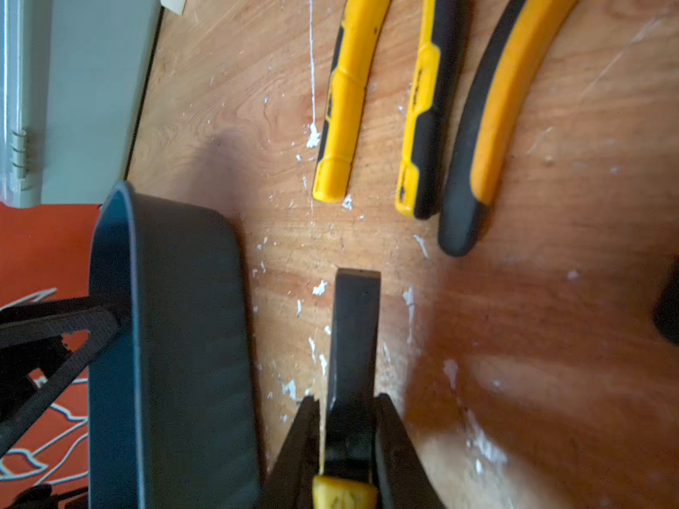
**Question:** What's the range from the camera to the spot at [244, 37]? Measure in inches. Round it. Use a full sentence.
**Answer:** The distance from the camera to the spot at [244, 37] is 8 in.

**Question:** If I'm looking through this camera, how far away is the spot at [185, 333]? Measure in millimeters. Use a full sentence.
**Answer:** The distance from the camera to the spot at [185, 333] is 155 mm.

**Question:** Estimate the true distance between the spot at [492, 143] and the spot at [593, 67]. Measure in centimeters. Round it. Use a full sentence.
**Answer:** From the spot at [492, 143] to the spot at [593, 67] it is 3 cm.

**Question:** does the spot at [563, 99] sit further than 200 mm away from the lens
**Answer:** no

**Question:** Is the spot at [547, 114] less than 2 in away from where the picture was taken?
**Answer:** no

